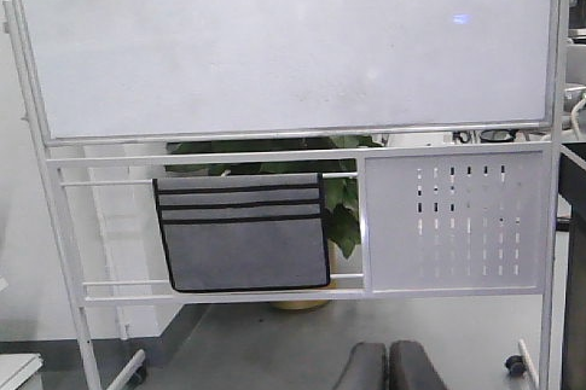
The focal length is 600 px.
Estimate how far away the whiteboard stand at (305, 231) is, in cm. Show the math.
Actual span ≈ 119.5 cm
Endpoints: (55, 235), (554, 229)
Apparent span = √((554 - 55)² + (235 - 229)²) = 499 px
Distance = focal length × actual span / apparent span = 600 × 119.5 / 499 = 143.7 cm
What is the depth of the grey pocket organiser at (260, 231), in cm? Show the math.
Actual span ≈ 39.1 cm
Endpoints: (161, 236), (323, 229)
Apparent span = √((323 - 161)² + (236 - 229)²) = 162 px
Distance = focal length × actual span / apparent span = 600 × 39.1 / 162 = 144.8 cm
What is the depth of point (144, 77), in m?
1.338
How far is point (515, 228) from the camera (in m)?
1.425
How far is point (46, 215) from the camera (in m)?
1.811
